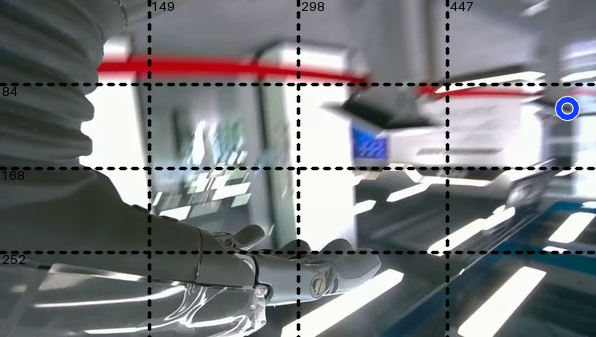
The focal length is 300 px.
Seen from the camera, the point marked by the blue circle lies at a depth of 7.9 ft.
